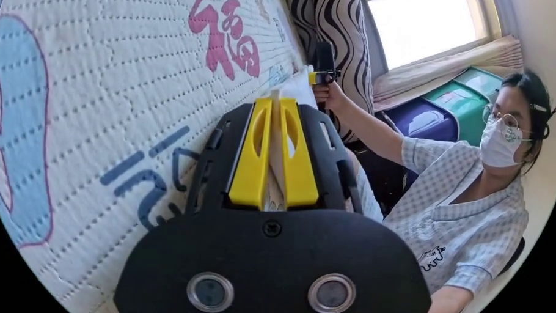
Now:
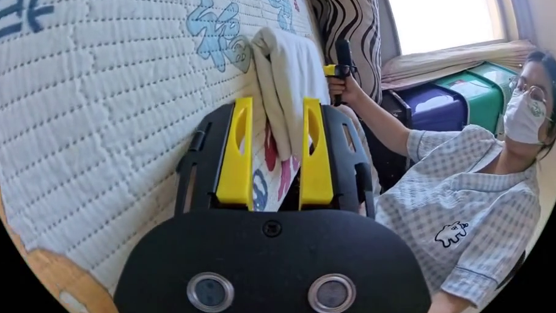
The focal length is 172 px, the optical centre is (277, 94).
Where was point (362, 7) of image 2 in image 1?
[353, 38]
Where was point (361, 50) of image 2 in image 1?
[354, 85]
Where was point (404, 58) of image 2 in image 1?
[392, 75]
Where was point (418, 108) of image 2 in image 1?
[410, 129]
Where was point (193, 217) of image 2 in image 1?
on the gripper
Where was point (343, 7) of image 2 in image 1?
[334, 43]
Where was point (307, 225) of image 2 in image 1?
on the gripper
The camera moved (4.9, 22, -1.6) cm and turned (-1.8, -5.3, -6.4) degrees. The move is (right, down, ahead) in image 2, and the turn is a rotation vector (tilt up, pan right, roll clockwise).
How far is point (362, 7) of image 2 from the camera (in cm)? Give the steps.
Match in image 1: (353, 38)
Lens distortion: too large to triangulate
Estimated depth ≈ 84.2 cm
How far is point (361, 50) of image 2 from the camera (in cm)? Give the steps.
Match in image 1: (354, 85)
Lens distortion: too large to triangulate
Estimated depth ≈ 84.8 cm
